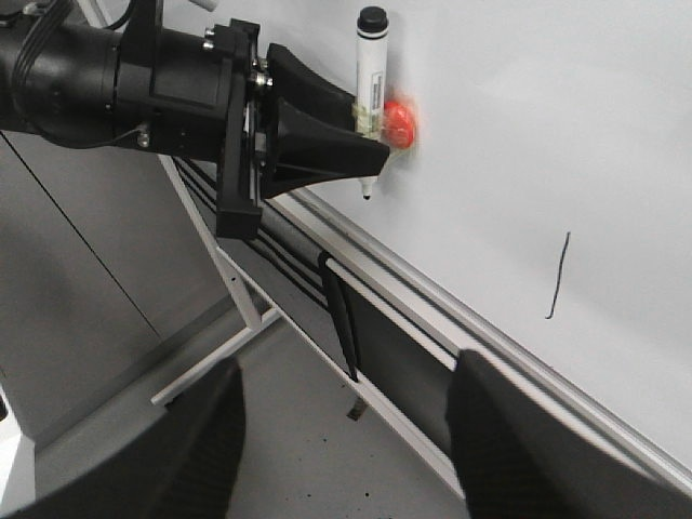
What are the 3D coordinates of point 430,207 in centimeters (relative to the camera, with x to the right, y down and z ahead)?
(5.2, -2.7, 34.1)

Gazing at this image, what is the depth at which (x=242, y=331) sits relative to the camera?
136.4 cm

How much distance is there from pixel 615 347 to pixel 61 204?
3.025ft

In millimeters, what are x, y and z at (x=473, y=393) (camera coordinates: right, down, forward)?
(22, 26, 96)

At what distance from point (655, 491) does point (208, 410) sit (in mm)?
65

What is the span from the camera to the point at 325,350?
0.815 m

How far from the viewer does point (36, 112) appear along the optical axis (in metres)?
0.240

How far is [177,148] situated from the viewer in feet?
0.886

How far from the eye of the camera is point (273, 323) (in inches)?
56.91

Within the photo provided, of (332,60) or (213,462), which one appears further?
(332,60)

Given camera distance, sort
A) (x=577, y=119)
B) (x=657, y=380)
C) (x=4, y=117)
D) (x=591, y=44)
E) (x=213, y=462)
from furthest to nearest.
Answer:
1. (x=657, y=380)
2. (x=4, y=117)
3. (x=577, y=119)
4. (x=591, y=44)
5. (x=213, y=462)

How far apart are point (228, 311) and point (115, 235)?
1.463 feet

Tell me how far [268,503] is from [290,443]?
131 millimetres

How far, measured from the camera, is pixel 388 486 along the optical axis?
1136 mm

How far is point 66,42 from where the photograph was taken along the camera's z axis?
0.234 metres

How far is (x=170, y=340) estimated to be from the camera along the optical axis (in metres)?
1.329

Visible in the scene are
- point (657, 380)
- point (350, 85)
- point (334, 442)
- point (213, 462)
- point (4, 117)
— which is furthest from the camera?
point (334, 442)

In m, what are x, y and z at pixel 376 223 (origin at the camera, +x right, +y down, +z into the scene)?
(0.021, -0.020, 0.415)

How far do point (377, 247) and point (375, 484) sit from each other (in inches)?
34.21

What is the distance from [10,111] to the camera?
0.240 m

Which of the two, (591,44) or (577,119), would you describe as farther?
(577,119)

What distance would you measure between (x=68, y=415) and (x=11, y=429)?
89.5 cm
